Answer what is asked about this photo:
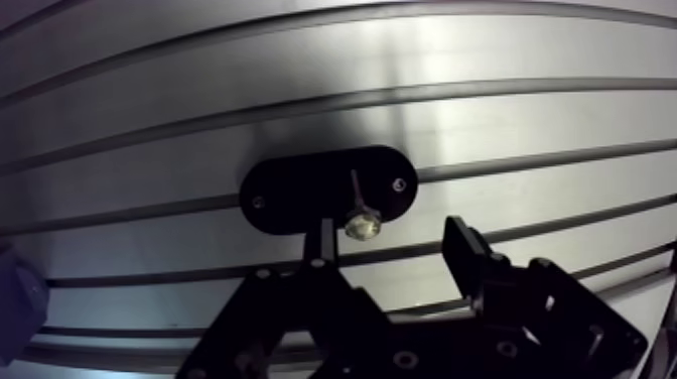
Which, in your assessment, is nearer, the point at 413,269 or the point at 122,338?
the point at 413,269

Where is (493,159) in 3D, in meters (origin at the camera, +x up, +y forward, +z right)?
(0.021, 0.230, 0.108)

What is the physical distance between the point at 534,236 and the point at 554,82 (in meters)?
0.108

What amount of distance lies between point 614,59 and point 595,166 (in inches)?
3.09

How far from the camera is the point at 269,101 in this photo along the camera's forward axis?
21.3cm

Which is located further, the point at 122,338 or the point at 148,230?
the point at 122,338

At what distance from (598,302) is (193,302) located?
0.805 feet

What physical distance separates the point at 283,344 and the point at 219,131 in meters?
0.159

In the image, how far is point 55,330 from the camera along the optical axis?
27.5cm

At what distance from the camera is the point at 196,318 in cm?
26.2

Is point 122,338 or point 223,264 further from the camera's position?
point 122,338

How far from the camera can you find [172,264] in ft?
0.812

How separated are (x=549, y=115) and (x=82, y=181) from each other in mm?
314

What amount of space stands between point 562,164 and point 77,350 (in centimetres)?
42.5

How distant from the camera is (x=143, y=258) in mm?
246

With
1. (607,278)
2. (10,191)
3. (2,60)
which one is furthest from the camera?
(607,278)

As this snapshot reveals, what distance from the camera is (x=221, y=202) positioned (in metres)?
0.240

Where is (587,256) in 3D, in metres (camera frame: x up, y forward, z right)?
(-0.050, 0.250, 0.208)

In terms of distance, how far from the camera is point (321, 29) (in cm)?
20.0

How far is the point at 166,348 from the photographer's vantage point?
0.274 metres

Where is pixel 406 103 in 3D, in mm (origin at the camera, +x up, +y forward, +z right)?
(52, 215, 47)

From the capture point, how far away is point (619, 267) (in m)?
0.258

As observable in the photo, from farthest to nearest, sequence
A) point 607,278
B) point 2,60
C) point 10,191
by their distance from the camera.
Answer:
point 607,278 > point 10,191 > point 2,60
